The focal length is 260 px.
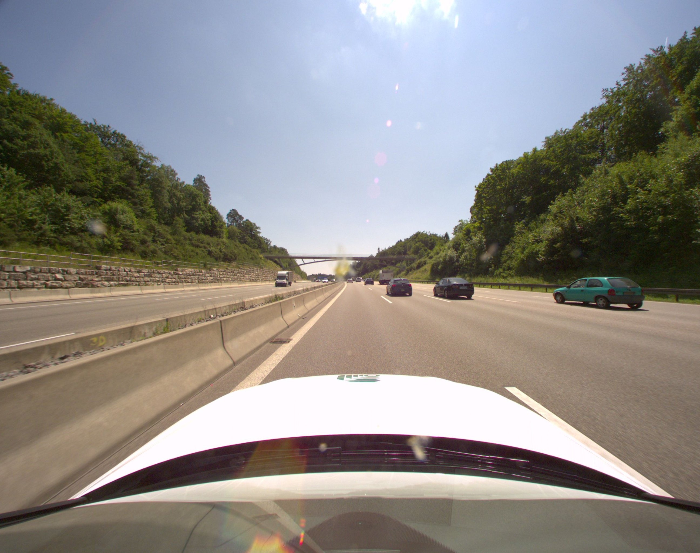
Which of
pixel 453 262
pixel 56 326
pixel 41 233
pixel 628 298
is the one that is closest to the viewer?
pixel 56 326

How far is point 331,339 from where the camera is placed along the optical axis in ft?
21.1

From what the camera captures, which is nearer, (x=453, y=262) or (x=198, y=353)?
(x=198, y=353)

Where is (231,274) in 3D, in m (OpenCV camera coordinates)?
(-27.79, -0.12, 58.76)

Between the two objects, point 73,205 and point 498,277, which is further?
point 498,277

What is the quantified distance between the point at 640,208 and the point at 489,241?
27189 millimetres

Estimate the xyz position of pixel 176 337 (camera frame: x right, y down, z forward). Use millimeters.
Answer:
(-2358, 818, 3460)

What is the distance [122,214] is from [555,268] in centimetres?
5842

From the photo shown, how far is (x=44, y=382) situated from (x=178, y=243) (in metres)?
57.3

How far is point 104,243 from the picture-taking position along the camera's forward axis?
3310 centimetres

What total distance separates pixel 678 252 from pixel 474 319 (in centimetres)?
2198

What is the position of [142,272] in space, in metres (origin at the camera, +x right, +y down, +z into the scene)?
(-27.16, -0.30, 33.47)

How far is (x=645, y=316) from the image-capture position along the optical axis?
9.40 m

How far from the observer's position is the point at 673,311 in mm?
10598

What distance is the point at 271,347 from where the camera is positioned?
578 centimetres

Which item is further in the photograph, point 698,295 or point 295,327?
point 698,295

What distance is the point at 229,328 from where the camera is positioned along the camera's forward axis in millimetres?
4872

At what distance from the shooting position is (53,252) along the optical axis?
27586 mm

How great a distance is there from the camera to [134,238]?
39127 mm

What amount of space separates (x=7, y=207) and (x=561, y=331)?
45039 millimetres

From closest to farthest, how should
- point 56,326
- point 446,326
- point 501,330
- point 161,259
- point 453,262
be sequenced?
point 501,330
point 446,326
point 56,326
point 161,259
point 453,262

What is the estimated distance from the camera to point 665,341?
577cm

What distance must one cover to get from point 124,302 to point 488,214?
196ft
